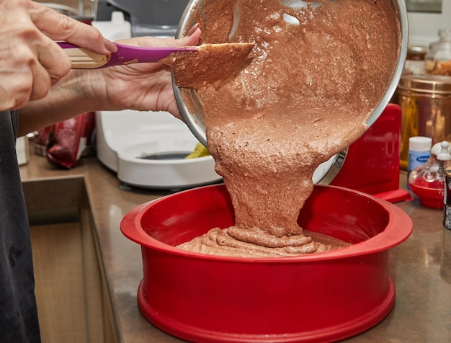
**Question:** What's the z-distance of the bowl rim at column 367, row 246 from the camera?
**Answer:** 85.4 centimetres or so.

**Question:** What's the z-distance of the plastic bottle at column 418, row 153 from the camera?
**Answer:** 126.9 centimetres or so.

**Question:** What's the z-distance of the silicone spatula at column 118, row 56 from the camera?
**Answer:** 88.2 centimetres or so.

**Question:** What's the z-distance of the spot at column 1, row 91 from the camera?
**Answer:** 79.6 centimetres or so.

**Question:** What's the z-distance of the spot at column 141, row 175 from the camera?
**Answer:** 127.1 centimetres or so.

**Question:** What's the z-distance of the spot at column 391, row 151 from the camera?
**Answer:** 122.3 centimetres or so.

